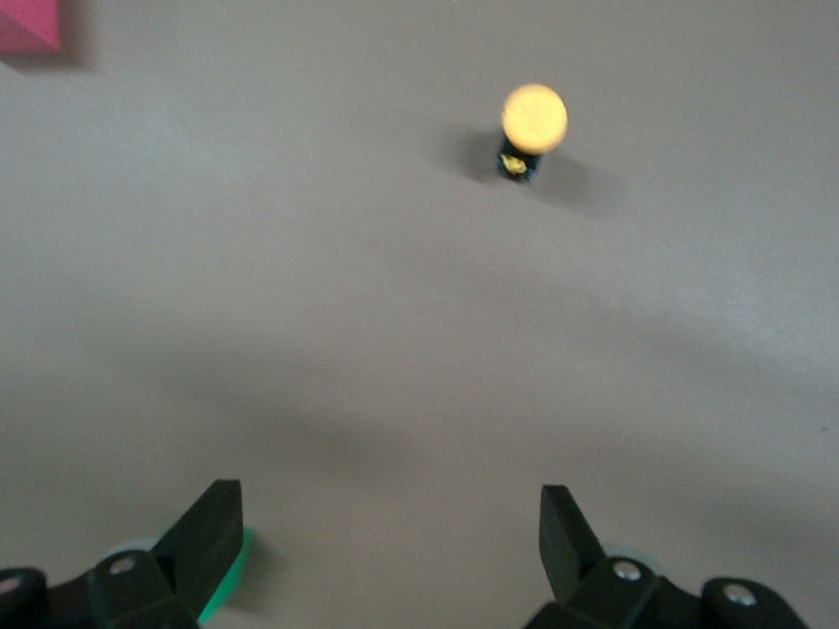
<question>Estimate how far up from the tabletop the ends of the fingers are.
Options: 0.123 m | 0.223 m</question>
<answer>0.223 m</answer>
